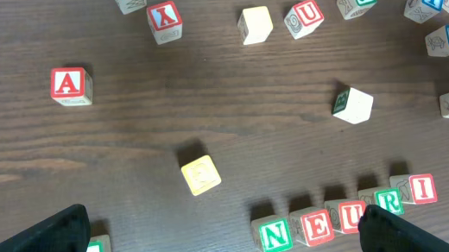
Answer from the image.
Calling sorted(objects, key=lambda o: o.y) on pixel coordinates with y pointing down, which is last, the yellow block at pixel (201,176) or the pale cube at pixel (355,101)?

The yellow block

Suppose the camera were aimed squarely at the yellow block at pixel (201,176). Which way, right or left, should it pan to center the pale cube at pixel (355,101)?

Right

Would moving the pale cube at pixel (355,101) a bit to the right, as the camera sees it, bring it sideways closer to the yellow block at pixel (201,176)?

No

